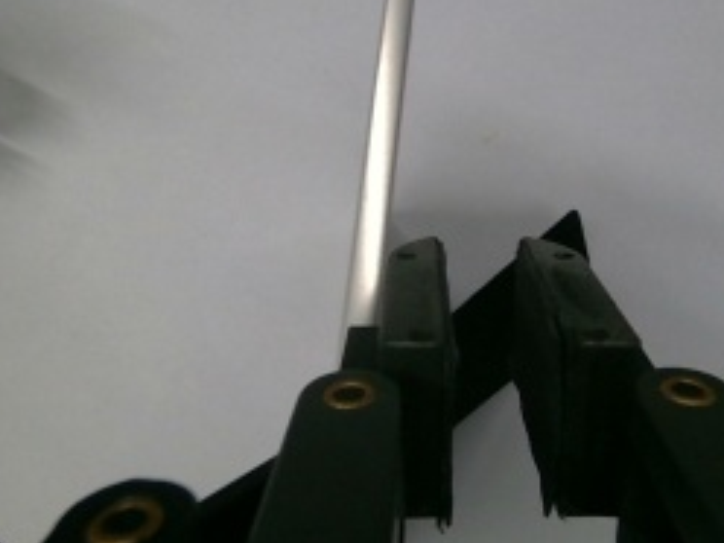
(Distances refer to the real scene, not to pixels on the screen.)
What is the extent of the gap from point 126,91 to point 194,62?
3.9 cm

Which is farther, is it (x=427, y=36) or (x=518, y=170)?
(x=427, y=36)

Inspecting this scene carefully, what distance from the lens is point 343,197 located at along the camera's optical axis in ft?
0.982

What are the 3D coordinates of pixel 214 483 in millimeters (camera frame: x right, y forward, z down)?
(-60, 275, 88)

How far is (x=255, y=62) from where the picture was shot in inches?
13.06

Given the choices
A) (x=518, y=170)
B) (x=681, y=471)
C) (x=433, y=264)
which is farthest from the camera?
(x=518, y=170)

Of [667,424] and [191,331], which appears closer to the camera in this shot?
[667,424]

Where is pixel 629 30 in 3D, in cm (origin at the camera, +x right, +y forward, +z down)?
(12.9, 29.0, -11.6)

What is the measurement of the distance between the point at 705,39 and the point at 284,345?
0.792 ft

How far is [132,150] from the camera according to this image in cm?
33.3

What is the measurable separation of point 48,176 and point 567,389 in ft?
1.080

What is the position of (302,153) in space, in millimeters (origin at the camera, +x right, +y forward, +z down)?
(-28, 311, -58)

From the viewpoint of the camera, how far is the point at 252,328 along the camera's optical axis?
0.954 feet

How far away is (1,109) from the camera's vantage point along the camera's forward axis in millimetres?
359

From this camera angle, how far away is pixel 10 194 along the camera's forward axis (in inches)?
13.44

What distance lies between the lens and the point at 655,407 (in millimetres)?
65

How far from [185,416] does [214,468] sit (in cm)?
2.7

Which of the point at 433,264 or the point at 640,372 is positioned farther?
the point at 433,264

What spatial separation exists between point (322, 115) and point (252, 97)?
40 millimetres

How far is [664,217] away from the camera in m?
0.262

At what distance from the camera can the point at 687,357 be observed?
9.64 inches

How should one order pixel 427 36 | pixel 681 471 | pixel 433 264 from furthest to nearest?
1. pixel 427 36
2. pixel 433 264
3. pixel 681 471

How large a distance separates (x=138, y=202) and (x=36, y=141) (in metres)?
0.074
